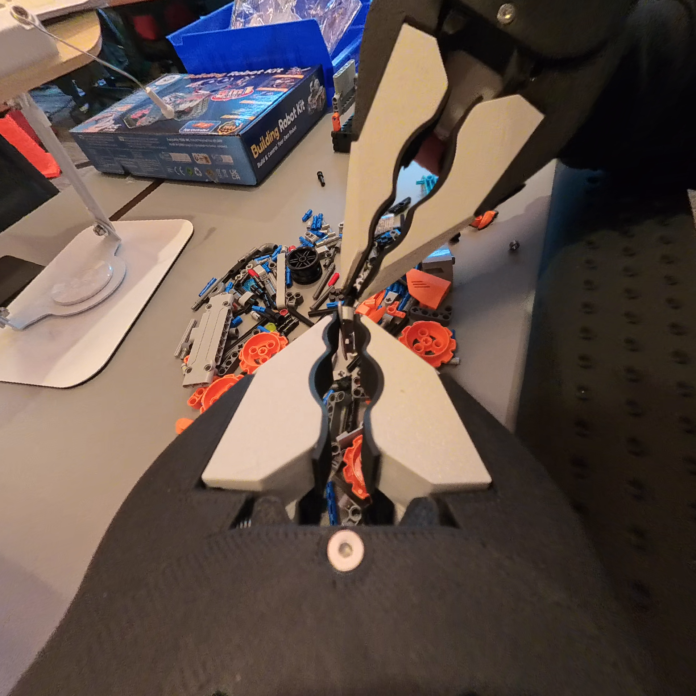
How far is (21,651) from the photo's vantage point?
0.157m

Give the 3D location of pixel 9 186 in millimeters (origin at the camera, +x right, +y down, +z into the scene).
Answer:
(-1098, -525, 947)

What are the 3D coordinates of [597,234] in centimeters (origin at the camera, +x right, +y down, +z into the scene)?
(19.6, -8.9, 22.9)

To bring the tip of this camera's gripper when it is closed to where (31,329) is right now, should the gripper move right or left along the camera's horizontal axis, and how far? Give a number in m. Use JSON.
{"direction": "left", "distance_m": 0.315}

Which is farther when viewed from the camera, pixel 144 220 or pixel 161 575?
pixel 144 220

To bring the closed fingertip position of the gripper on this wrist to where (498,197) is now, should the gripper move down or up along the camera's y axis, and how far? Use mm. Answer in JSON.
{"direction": "up", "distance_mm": 47}

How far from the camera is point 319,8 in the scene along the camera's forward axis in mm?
478

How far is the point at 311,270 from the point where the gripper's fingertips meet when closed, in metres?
0.128

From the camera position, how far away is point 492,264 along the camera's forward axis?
0.835 ft

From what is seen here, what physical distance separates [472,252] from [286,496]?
0.266 m

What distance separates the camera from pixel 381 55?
0.111m

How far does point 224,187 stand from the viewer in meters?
0.397

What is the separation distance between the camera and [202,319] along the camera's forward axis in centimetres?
25.1

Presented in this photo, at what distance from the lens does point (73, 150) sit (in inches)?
101.61

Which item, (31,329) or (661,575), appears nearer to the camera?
(661,575)

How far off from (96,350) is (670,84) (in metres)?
0.452

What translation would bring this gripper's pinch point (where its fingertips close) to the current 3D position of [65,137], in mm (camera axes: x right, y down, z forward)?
(-2673, -1978, 2615)

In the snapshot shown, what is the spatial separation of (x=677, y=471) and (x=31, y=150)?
3.688 metres

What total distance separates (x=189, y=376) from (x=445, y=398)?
19.9cm

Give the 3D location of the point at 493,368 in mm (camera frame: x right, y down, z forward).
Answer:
(102, 14, 204)

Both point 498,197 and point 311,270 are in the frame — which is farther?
point 311,270

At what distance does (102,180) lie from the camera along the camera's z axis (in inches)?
18.25

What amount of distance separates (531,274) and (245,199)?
13.24 inches

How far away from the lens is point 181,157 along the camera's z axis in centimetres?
39.0

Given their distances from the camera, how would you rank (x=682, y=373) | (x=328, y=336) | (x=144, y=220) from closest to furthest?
(x=328, y=336) < (x=682, y=373) < (x=144, y=220)

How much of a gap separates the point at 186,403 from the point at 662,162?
0.398 m

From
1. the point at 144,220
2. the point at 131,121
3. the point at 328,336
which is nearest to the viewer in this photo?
the point at 328,336
